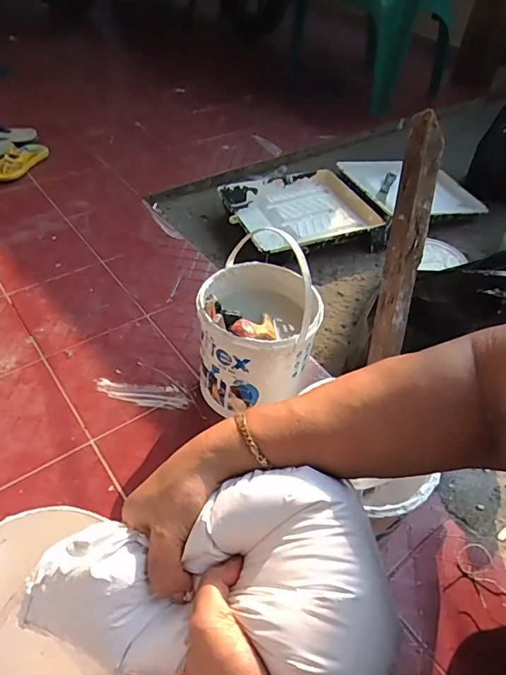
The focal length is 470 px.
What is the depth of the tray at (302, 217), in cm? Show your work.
Edges: (229, 222), (371, 206)
Actual size ≈ 37.3 cm
Size in pixels = √((371 - 229)² + (222 - 206)²) = 143 px
Distance = focal length × actual size / size in pixels = 470 × 37.3 / 143 = 122.6 cm
